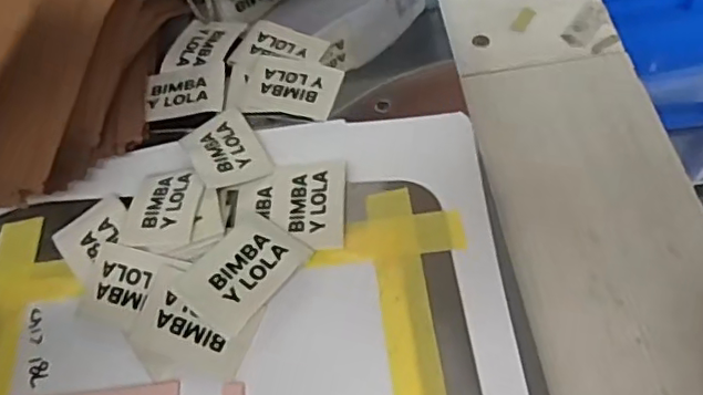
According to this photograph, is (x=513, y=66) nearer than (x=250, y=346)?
No

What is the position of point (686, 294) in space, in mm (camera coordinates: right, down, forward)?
(171, 50, 333)

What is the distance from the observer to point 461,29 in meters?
0.454

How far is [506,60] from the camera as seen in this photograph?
438mm

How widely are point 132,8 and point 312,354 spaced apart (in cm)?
25.5

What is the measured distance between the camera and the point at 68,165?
1.209 feet

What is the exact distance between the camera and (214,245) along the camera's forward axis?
346mm

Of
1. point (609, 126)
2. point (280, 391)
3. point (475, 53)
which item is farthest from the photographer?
point (475, 53)

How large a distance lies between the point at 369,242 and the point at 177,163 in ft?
0.413

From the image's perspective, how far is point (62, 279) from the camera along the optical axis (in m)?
0.354

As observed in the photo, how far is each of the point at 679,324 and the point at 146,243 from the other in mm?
275

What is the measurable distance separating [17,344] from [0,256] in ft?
0.189

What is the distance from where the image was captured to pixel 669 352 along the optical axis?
319mm

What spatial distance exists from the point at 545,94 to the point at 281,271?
208mm

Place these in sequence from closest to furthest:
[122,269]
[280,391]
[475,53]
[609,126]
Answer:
[280,391], [122,269], [609,126], [475,53]

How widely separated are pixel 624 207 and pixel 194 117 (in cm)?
26.1

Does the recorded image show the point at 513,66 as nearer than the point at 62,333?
No

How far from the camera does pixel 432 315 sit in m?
0.324

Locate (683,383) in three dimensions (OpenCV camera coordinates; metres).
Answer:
(0.158, 0.088, 0.311)

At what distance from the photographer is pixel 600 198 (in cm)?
37.3

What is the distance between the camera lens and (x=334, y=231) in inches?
13.84

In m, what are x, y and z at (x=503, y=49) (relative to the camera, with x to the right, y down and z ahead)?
(0.103, -0.101, 0.444)

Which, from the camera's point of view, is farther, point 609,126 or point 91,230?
point 609,126
